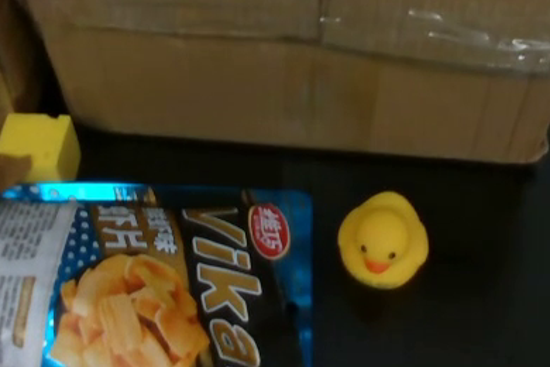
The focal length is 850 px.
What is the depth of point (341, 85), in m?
0.459
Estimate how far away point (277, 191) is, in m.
0.486
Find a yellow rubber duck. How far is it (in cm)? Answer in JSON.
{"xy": [381, 233], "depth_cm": 42.8}
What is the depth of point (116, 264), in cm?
41.2
